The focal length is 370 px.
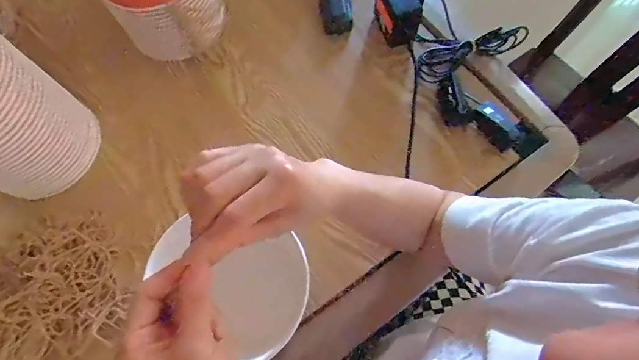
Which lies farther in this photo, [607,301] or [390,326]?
[390,326]

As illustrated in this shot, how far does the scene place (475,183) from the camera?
540 mm

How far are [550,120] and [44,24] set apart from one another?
881 millimetres

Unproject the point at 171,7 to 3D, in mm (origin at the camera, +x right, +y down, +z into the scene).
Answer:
(-208, -243, 523)

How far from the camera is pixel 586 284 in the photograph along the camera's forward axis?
25.8cm

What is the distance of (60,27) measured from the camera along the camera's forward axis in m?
0.673

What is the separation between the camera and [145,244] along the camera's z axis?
524mm

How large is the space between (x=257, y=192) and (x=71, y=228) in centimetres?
41.5

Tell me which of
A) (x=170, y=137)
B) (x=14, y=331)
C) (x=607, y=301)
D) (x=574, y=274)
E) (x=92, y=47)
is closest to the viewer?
(x=607, y=301)

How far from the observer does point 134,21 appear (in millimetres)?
586

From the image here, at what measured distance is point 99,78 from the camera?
24.38 inches

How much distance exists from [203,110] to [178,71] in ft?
0.266

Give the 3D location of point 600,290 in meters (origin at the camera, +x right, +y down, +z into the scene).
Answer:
(0.188, 0.074, 0.249)

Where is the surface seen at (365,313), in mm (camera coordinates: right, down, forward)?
(60, 173, 483)

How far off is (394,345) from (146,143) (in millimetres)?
466

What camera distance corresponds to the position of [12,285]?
47.7 cm

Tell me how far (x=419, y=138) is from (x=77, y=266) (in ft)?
1.650

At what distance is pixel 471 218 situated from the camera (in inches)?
14.86

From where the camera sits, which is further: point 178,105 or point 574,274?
point 178,105

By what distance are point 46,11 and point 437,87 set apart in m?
0.711

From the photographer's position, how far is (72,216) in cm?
52.2

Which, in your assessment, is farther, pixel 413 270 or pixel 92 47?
pixel 92 47

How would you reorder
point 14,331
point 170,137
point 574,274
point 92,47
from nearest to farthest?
point 574,274
point 14,331
point 170,137
point 92,47
